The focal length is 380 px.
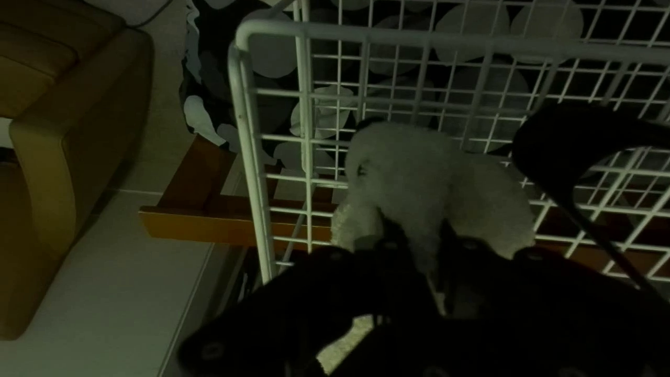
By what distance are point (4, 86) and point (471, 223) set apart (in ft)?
4.555

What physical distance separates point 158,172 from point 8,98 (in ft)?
2.230

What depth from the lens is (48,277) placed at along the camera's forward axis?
1342 mm

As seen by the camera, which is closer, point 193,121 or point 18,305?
point 193,121

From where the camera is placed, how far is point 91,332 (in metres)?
1.275

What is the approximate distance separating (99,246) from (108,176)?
314mm

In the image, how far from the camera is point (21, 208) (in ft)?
4.349

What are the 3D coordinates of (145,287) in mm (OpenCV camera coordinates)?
(-697, 352, 1394)

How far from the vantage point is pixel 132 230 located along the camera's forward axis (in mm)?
1541

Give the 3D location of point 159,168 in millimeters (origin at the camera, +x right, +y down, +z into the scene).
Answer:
(-821, -98, 1767)

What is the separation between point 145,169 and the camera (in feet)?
5.772

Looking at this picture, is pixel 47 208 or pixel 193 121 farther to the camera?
pixel 47 208

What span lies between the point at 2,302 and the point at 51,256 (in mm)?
200

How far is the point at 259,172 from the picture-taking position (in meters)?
0.224

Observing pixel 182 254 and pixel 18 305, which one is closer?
pixel 18 305

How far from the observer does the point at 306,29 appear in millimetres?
161

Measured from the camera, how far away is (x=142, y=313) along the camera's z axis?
1333mm

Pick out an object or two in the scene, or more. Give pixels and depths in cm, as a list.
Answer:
- stuffed animal (400, 167): 16.2 cm
